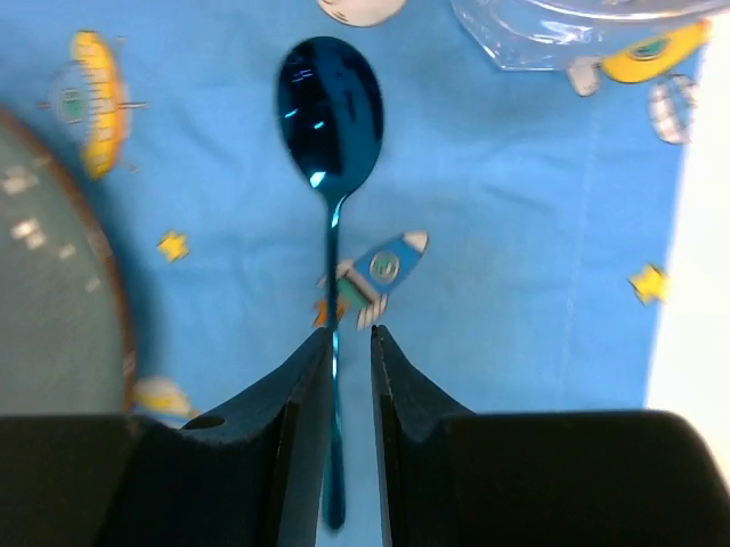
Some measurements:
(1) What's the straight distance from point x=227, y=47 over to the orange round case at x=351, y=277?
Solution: I don't see an orange round case.
